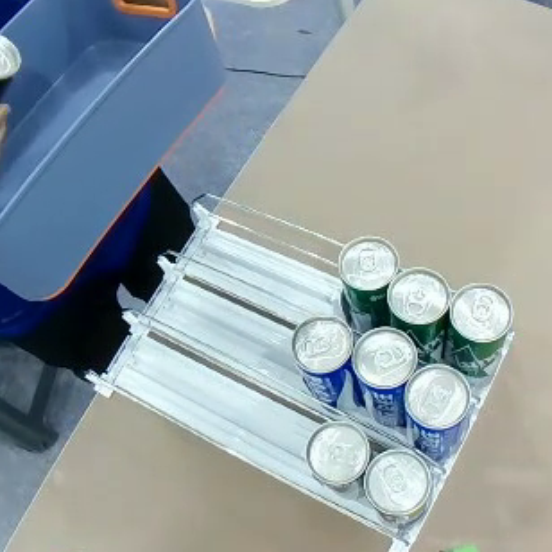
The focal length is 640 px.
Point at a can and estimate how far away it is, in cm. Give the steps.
Position in the image: (382, 353)
Edges: (357, 377), (409, 377)
Apparent size = 409 - 357 = 52 px
Real size ≈ 4.1 cm
Depth = focal length · real size / apparent size = 640 · 4.1 / 52 = 50.5 cm
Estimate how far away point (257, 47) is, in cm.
209.5
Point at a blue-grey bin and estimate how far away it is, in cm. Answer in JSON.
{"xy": [52, 183], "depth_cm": 44.3}
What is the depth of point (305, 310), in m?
0.682
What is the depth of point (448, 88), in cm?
74.7
